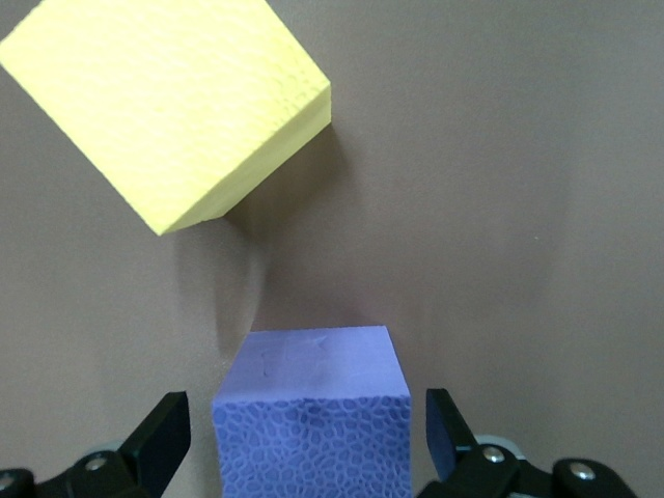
If you pull the loose yellow block at (177,103) toward the centre of the photo, on which side of it are you, right or left? Right.
Scanning the photo from top to bottom, which of the purple block at (309,415) or the loose yellow block at (177,103) would you reach last? The purple block.
If the robot visits the loose yellow block at (177,103) first and then the purple block at (309,415), which way does it travel between them, left or right? Right.
